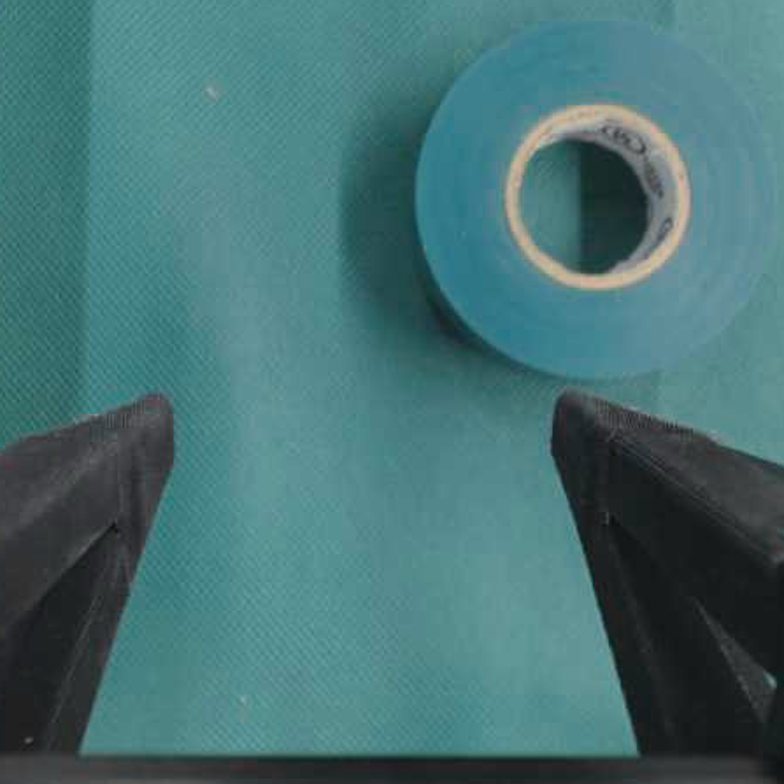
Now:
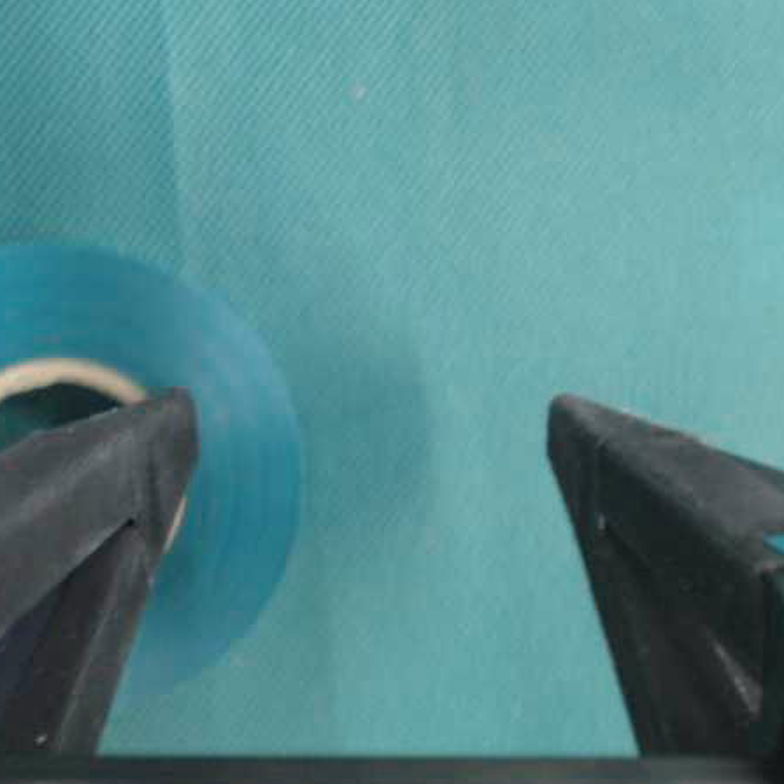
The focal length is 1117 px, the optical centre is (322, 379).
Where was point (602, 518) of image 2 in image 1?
on the gripper
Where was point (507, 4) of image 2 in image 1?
out of view
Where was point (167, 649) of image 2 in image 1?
[646, 343]
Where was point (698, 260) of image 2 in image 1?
out of view
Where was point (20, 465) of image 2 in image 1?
on the gripper
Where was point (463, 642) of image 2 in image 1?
out of view
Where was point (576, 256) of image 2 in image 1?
out of view
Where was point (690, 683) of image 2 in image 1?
on the gripper
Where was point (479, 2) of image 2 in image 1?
out of view
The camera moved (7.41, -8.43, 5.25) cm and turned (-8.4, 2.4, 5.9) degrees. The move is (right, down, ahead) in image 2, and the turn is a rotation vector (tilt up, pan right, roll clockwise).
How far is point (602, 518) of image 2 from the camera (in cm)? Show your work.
Match in image 1: it moves with the camera, so can't triangulate
Depth ≈ 14.3 cm
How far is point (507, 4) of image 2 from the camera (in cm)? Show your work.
Match in image 1: out of view, so can't triangulate
Depth ≈ 17.4 cm
